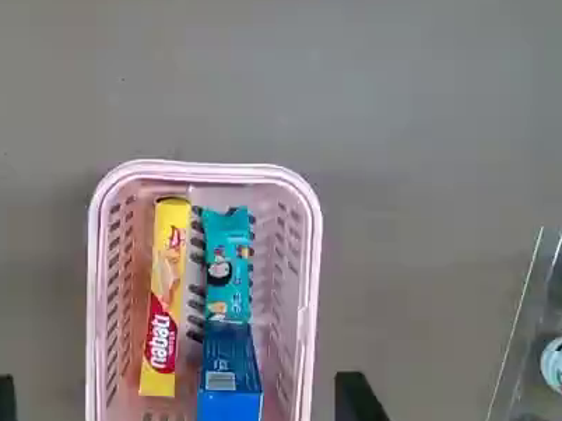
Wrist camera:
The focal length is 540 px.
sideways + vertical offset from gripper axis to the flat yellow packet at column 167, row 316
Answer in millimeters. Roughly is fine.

You'd move 35mm left and 115mm down.

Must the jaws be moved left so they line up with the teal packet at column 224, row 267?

No

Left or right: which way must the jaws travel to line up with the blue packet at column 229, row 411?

Should be right.

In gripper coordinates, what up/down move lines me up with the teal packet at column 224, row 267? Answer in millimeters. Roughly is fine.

Move 82mm down.

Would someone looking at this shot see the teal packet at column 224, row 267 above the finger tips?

Yes.

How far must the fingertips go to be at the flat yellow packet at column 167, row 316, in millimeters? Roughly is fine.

About 378mm.

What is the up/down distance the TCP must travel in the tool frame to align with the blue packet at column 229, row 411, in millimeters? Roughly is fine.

You need 169mm down.

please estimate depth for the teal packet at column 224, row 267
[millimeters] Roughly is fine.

It's 581mm away.

